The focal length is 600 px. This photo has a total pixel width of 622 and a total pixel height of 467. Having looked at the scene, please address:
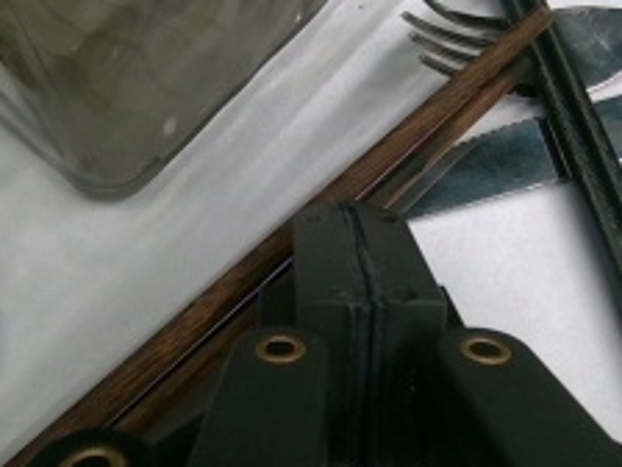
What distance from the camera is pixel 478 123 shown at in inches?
5.21

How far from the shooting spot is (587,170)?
0.126 metres

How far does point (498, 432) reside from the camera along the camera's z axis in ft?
0.187

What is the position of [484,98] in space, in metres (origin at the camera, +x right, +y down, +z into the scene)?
(0.038, -0.030, 0.132)

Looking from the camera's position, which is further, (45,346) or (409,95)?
(409,95)

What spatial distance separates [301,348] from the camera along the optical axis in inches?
2.70

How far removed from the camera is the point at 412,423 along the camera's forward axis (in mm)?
78

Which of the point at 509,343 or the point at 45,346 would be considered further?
the point at 45,346

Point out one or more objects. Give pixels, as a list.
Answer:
- brown chopsticks [287, 243]

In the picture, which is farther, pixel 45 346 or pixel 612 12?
pixel 612 12

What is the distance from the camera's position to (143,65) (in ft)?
0.320

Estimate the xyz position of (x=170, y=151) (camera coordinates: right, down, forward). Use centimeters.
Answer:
(-2.9, -1.7, 12.3)

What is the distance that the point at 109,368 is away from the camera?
0.351ft

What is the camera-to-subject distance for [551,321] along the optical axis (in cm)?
11.8

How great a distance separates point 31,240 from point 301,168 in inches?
2.22

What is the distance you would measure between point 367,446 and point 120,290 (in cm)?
6.0

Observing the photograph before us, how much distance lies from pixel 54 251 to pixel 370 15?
90 mm
